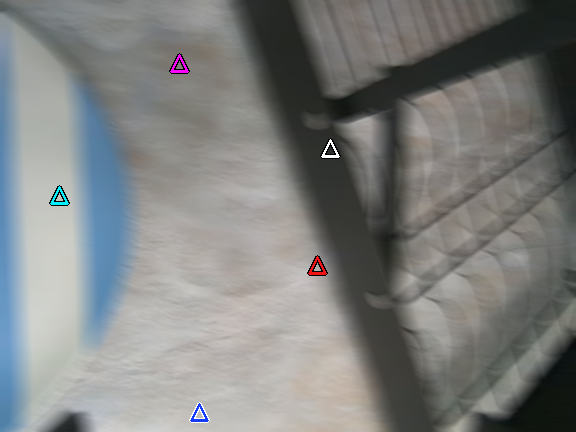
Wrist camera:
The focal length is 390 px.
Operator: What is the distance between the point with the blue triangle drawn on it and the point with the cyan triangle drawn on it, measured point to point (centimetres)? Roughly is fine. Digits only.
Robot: 13
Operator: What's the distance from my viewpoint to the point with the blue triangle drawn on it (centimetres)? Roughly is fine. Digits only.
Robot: 22
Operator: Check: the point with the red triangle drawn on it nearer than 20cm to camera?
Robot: No.
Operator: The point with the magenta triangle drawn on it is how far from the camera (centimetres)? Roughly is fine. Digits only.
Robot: 22
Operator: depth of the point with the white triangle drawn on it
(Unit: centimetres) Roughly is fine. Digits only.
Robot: 19
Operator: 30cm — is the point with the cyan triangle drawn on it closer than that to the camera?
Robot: Yes.
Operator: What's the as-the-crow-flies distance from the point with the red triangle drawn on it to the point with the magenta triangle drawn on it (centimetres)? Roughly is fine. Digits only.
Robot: 14
